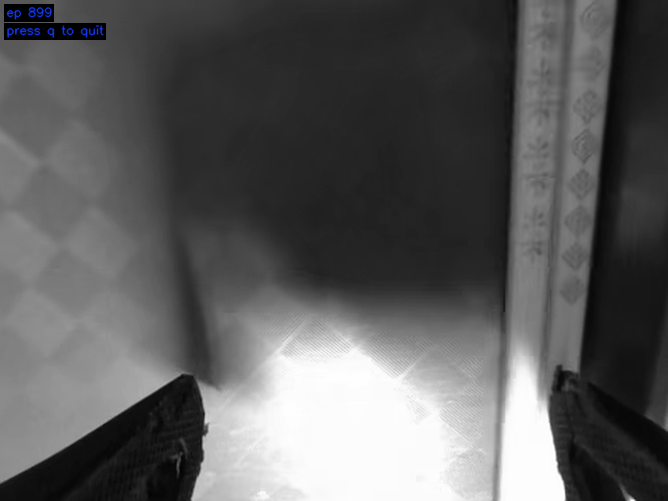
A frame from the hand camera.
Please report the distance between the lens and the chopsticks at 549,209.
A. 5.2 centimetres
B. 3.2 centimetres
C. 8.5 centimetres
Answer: C.
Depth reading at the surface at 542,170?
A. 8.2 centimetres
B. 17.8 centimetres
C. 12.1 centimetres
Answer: A.
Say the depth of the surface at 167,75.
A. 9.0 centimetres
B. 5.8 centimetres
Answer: A.
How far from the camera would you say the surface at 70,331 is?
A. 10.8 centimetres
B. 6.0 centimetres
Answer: A.
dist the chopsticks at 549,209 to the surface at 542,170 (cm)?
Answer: 0.8 centimetres
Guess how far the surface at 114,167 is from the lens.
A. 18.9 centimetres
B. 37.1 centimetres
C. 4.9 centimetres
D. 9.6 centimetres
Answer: D.
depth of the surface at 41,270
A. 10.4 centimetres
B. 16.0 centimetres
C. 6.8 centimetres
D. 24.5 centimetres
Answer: A.
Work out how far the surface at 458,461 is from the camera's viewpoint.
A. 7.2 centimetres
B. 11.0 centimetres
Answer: B.
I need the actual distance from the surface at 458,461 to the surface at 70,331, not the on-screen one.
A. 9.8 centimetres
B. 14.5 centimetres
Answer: A.
